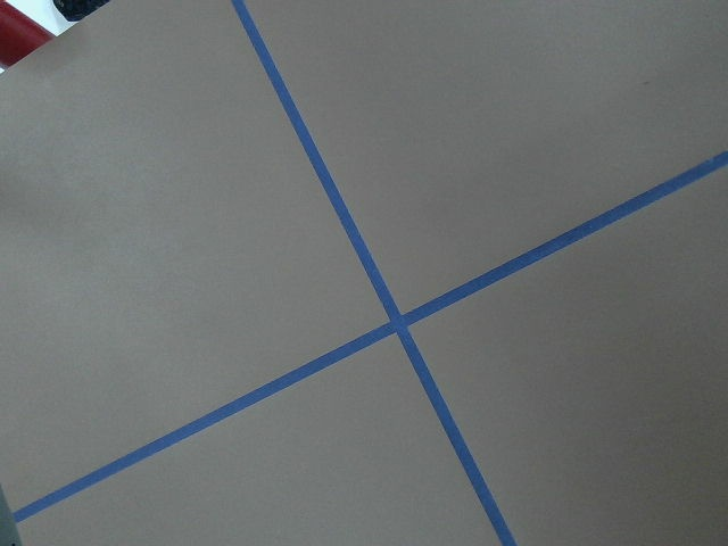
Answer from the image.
distance from camera to the surface at x=681, y=507: 384 mm
direct distance the surface at x=551, y=264–the surface at x=681, y=507: 200 mm
the surface at x=547, y=249 camera range: 415 mm
the surface at x=234, y=380 distance to camera: 454 mm
the surface at x=547, y=234 camera depth: 416 mm
